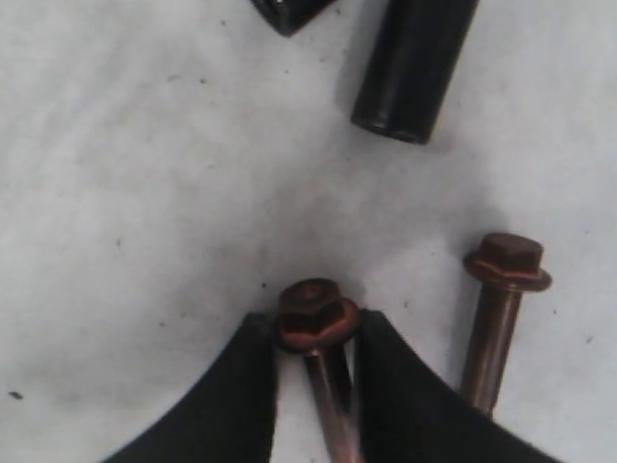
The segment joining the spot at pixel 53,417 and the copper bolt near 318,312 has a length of 76 mm.
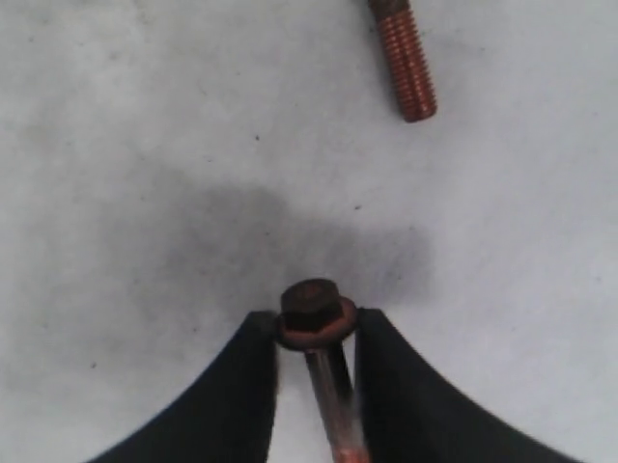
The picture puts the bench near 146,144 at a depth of 121 mm.
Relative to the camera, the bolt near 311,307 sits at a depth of 110 mm.
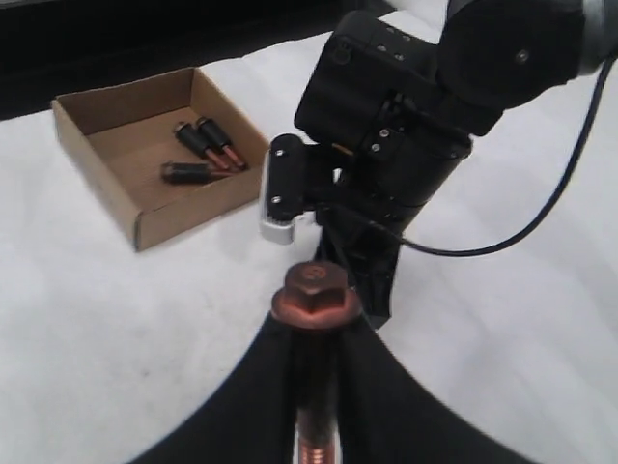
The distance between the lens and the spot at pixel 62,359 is 346 mm.
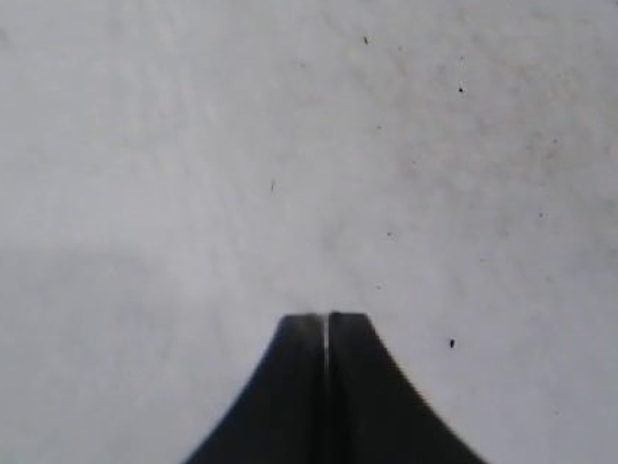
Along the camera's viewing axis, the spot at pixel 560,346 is 297 mm out.
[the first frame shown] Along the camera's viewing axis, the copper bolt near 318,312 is 115 mm out.
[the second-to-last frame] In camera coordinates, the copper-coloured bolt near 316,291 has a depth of 101 mm.
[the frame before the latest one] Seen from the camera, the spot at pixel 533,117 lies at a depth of 734 mm.
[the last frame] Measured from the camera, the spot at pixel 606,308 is 315 mm away.
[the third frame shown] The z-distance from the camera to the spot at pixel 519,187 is 619 mm.
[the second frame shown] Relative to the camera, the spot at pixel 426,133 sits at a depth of 134 mm.
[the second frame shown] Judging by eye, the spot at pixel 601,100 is 141 mm from the camera.
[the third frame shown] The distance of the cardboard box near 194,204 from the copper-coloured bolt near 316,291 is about 341 mm.
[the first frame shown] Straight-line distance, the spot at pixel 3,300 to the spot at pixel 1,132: 40 mm.
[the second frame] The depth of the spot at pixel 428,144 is 134 mm.
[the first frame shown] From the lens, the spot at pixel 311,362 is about 120 mm away.
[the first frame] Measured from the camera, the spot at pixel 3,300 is 123 mm away.
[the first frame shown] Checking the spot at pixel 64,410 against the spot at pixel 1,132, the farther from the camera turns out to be the spot at pixel 64,410.
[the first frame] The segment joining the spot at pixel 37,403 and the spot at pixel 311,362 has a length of 72 mm.
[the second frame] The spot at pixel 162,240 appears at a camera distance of 126 mm.
